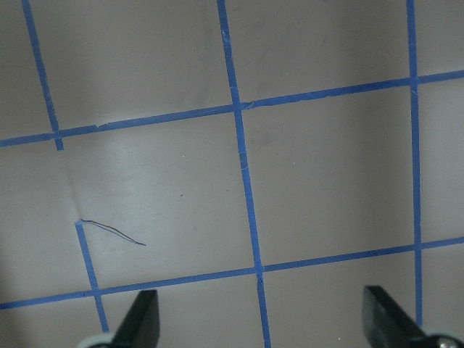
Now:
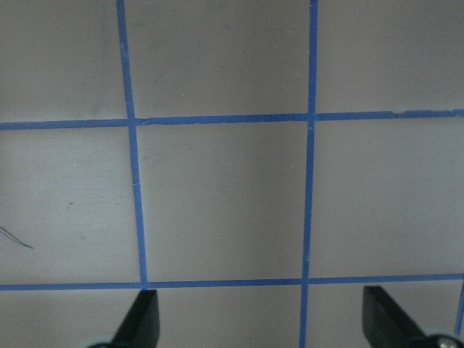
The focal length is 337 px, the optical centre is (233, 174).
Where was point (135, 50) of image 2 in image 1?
[237, 35]
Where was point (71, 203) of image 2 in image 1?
[182, 195]
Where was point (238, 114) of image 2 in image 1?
[341, 86]
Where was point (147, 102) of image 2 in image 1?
[251, 85]
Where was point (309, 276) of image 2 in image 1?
[422, 241]
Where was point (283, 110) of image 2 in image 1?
[385, 76]
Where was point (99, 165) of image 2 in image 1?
[207, 154]
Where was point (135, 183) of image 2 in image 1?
[243, 168]
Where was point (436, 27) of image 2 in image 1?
out of view
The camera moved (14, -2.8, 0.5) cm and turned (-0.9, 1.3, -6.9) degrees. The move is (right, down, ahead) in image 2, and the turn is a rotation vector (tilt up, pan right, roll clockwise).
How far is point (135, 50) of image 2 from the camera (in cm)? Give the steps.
Match in image 1: (237, 35)
Lens distortion: small
Corrected for the turn = (237, 35) rotated by (0.9, -1.3, 6.9) degrees = (246, 30)
Disparity in x = 246 - 135 = 111 px
Pixels from centre = 246 - 233 = 13 px
Depth = (focal length * move right - pixels from centre * move ahead) / disparity = (337 * 14 - 13 * 0.5) / 111 = (4718 - 6.5) / 111 = 4711.5 / 111 = 42.4 cm
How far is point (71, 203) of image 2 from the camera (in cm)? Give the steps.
Match in image 1: (182, 195)
Lens distortion: small
Corrected for the turn = (182, 195) rotated by (0.9, -1.3, 6.9) degrees = (172, 183)
Disparity in x = 172 - 71 = 101 px
Pixels from centre = 172 - 233 = -61 px
Depth = (focal length * move right - pixels from centre * move ahead) / disparity = (337 * 14 - (-61) * 0.5) / 101 = (4718 - (-30.5)) / 101 = 4748.5 / 101 = 47.0 cm
